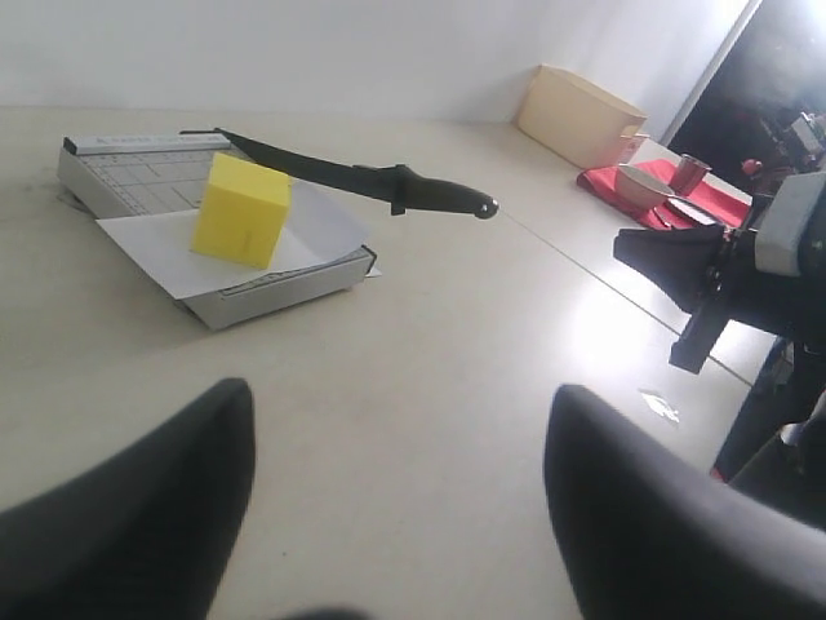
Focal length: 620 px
Order the paper at x=319, y=233 and the bright yellow matte cube at x=245, y=206 by distance to the camera: which is closest?
A) the bright yellow matte cube
B) the paper
=> A
